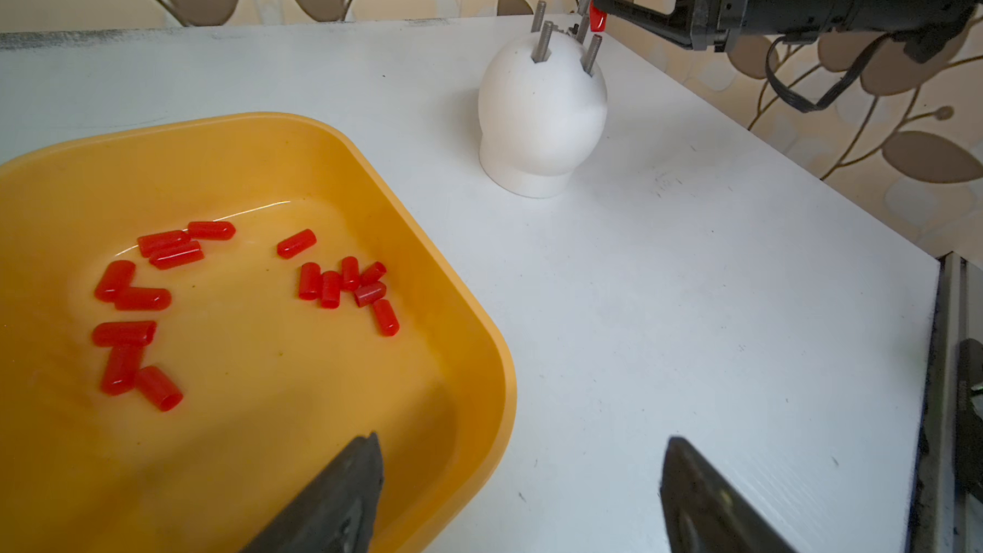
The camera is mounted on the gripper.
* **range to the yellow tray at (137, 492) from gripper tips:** 0.19 m
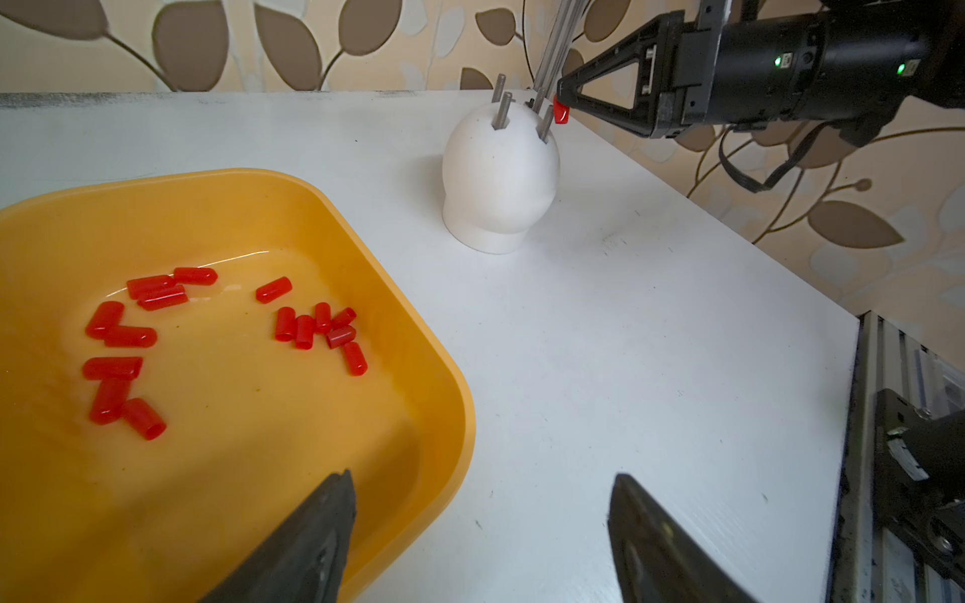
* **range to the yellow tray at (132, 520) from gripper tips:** 0.18 m
